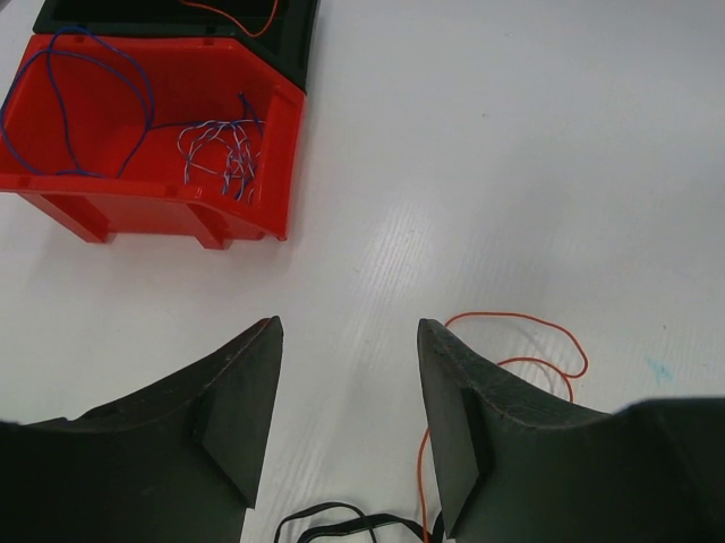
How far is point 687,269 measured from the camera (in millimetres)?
303

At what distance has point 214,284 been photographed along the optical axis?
0.311 m

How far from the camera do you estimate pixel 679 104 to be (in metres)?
0.351

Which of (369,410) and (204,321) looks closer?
(369,410)

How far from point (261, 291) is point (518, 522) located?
0.862 ft

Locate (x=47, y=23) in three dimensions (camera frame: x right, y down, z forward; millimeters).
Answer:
(-216, -172, 297)

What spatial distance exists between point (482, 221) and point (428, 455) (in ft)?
0.541

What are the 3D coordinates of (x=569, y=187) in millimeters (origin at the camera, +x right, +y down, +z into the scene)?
(152, -68, 329)

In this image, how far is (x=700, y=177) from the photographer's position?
1.076ft

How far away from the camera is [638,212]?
0.320m

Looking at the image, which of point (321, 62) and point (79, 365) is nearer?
point (79, 365)

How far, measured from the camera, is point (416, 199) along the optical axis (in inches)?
12.98

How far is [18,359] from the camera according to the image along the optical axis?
297mm

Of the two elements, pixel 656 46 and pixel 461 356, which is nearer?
pixel 461 356

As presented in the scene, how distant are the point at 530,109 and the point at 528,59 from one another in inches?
2.09

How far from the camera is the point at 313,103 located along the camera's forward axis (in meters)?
0.364

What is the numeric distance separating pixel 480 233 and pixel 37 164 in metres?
0.304
